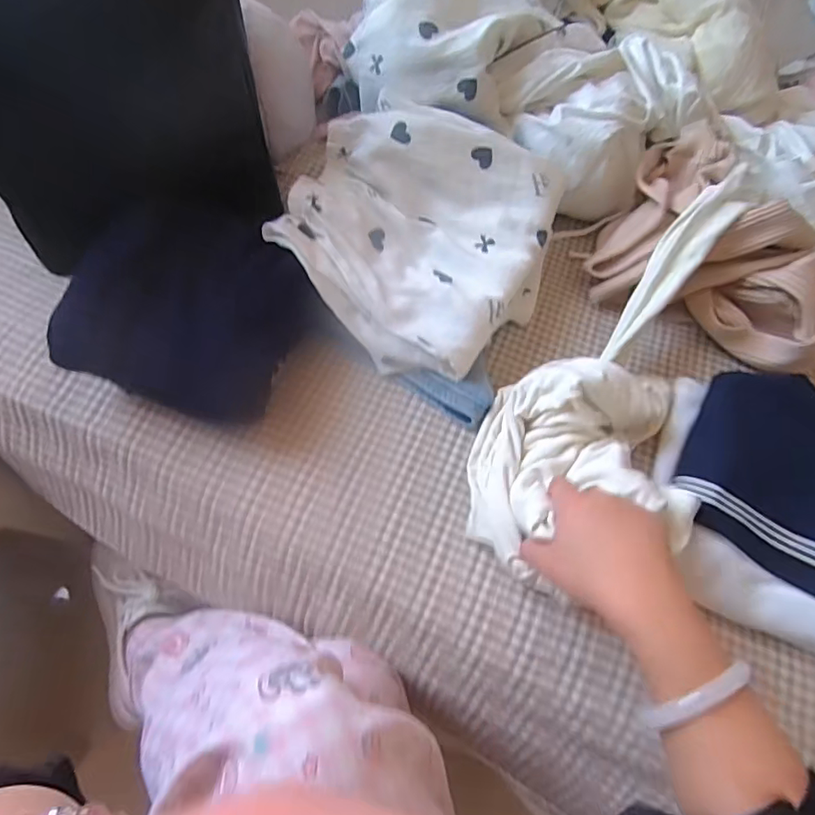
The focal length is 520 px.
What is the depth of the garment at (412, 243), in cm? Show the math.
Edges: (300, 178), (527, 323)
True size ≈ 28.6 cm
Size in pixels = √((527 - 300)² + (323 - 178)²) = 269 px
Depth = focal length × true size / size in pixels = 520 × 28.6 / 269 = 55.3 cm
